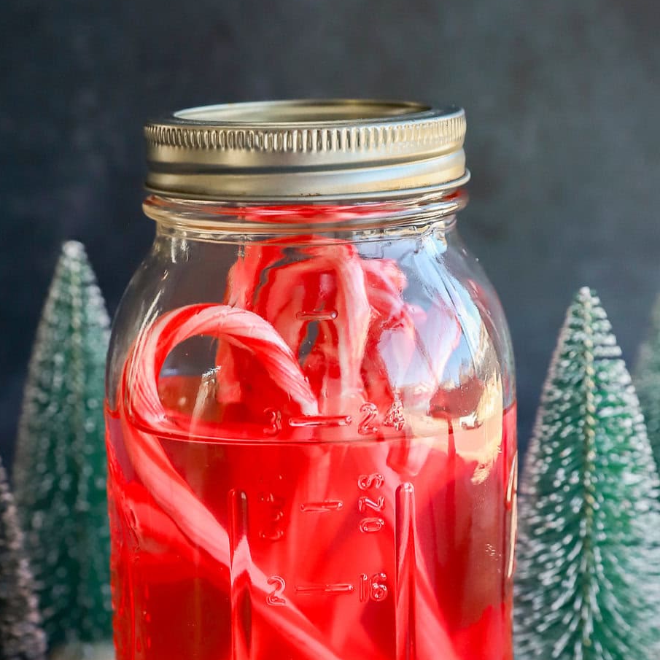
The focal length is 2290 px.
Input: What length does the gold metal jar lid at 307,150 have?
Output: around 2.7 inches
